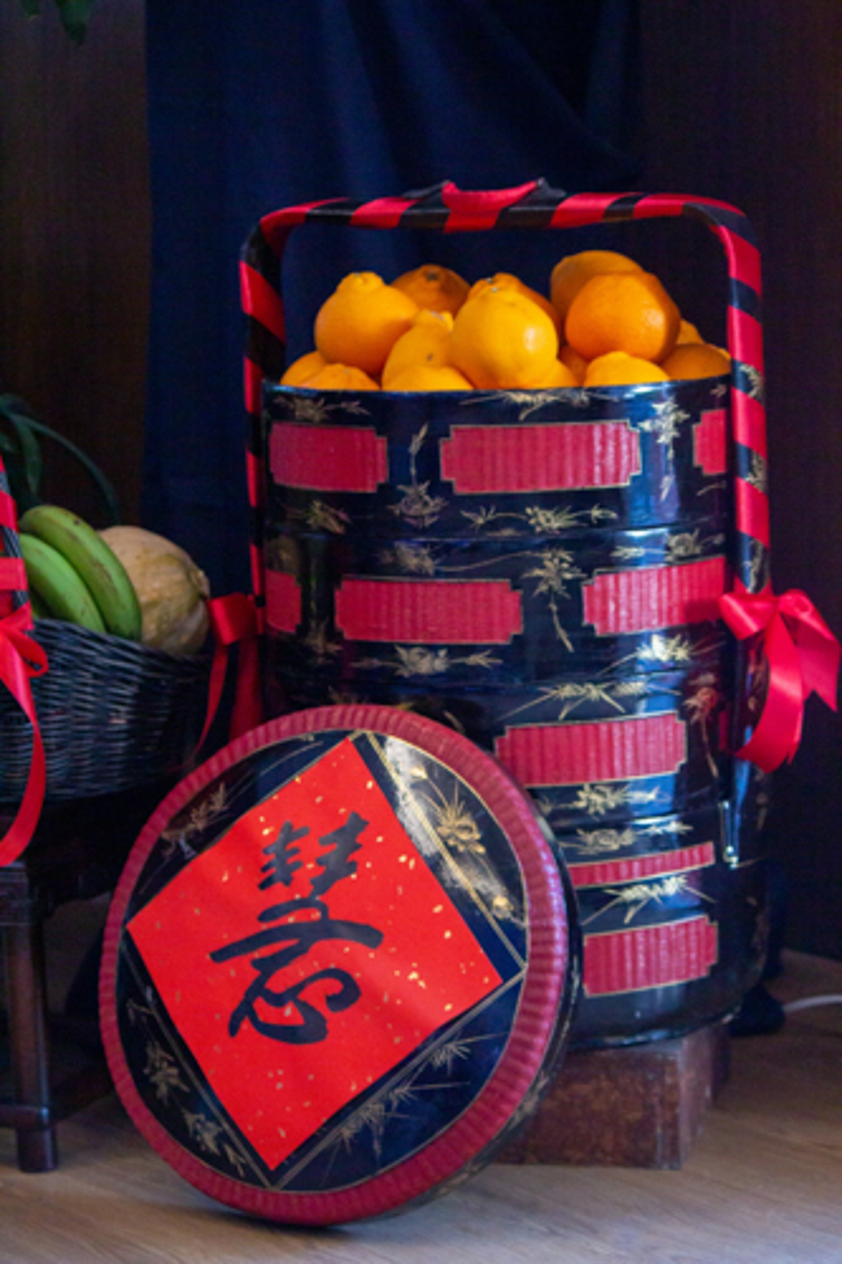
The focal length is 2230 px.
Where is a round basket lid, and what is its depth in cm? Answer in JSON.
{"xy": [340, 964], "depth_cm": 156.4}
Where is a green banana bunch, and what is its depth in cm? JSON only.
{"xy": [77, 572], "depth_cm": 174.0}
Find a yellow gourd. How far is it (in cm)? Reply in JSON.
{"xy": [163, 590], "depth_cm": 180.3}
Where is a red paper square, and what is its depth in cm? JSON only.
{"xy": [362, 951], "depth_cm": 156.4}
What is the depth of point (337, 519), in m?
1.665
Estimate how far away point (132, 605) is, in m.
1.749
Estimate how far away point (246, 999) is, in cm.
158.0
